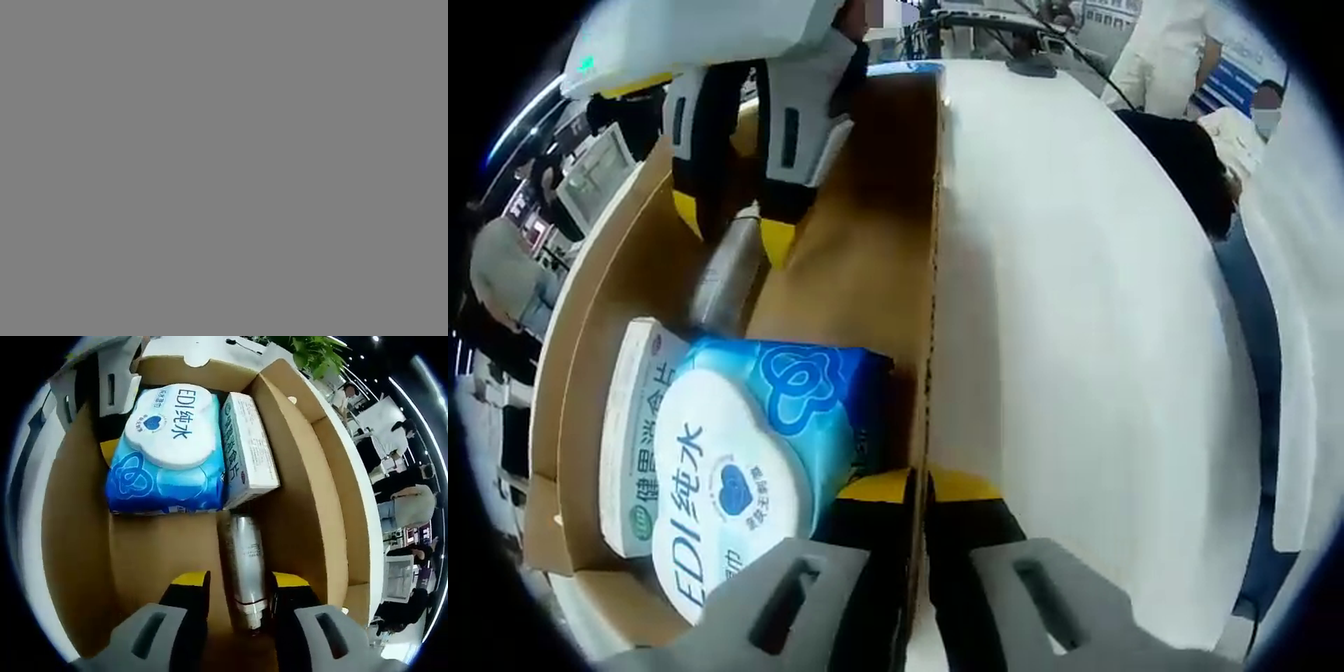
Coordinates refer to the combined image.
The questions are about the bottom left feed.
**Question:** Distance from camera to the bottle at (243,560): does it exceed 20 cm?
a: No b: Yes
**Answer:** a

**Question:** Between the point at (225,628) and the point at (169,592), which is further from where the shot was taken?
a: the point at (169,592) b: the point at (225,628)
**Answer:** b

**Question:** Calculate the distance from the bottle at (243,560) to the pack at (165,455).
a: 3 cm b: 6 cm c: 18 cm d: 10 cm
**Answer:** d

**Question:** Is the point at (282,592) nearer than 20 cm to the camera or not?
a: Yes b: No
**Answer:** a

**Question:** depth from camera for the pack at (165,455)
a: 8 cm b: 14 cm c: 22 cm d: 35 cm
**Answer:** a

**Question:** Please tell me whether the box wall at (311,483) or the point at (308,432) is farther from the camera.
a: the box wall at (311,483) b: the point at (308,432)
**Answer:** b

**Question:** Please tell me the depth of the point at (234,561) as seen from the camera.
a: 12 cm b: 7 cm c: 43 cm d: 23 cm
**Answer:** a

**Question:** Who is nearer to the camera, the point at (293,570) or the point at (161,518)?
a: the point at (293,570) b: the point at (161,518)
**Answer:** a

